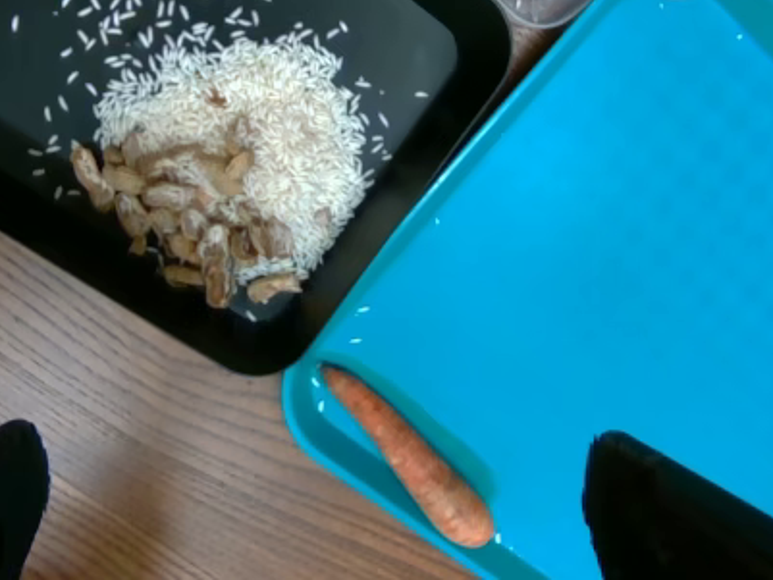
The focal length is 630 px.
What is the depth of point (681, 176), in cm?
30.3
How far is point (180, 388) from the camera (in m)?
0.313
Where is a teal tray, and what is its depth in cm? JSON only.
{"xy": [648, 278], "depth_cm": 31.5}
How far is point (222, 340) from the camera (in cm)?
29.6
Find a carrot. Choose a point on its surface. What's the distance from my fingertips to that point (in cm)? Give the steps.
Where the fingertips would meet: at (311, 456), depth ≈ 9.5 cm
Carrot: at (452, 503), depth ≈ 30.6 cm
Ahead = object depth - fingertip depth = 30.6 - 9.5 = 21.1 cm
Right of the fingertips ≈ 6.7 cm
Down from the fingertips ≈ 9.9 cm
Distance = √(ahead² + right² + down²) = √(21.1² + 6.7² + 9.9²) = 24.3 cm
